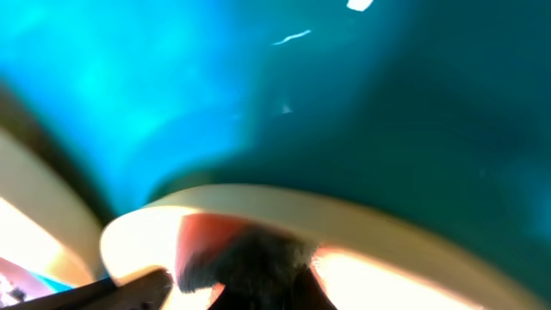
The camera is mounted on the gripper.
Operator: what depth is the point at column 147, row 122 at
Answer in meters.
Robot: Roughly 0.099 meters
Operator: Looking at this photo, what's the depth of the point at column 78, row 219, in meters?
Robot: Roughly 0.144 meters
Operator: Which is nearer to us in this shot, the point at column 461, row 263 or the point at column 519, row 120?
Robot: The point at column 519, row 120
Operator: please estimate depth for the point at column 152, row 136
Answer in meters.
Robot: Roughly 0.103 meters
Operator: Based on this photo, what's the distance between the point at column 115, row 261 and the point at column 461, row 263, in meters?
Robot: Roughly 0.156 meters
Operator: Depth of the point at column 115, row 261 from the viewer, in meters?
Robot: Roughly 0.147 meters
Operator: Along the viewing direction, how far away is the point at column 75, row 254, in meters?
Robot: Roughly 0.143 meters
